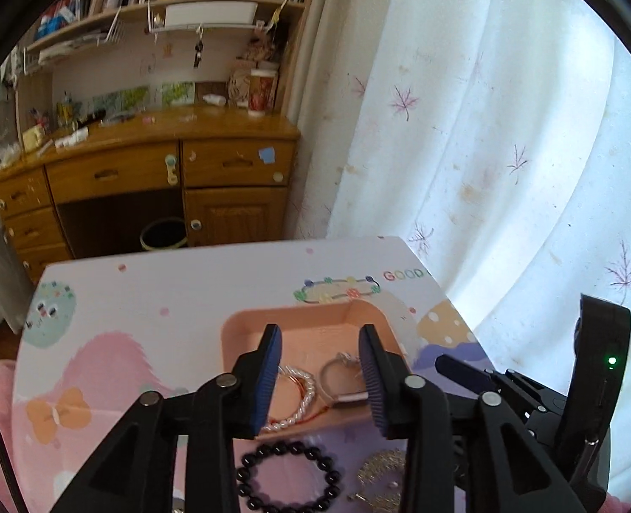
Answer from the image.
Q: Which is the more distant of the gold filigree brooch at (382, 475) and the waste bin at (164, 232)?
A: The waste bin
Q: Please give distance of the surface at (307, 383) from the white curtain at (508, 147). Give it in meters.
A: 0.391 m
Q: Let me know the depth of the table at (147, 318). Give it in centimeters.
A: 26.4 cm
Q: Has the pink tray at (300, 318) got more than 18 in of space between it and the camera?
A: No
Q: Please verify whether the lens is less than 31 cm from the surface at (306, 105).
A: No
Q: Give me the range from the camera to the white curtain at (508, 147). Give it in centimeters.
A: 26.3 cm
